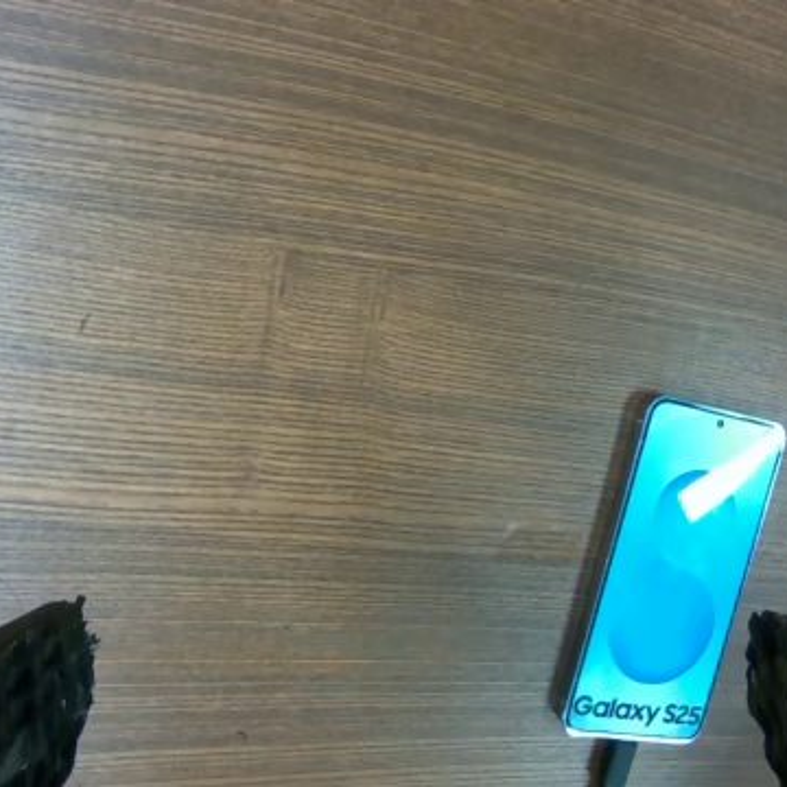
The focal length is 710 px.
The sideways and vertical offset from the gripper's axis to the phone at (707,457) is 11.4 cm right and 8.1 cm down.
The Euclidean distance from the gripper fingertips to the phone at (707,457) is 23.0 cm.
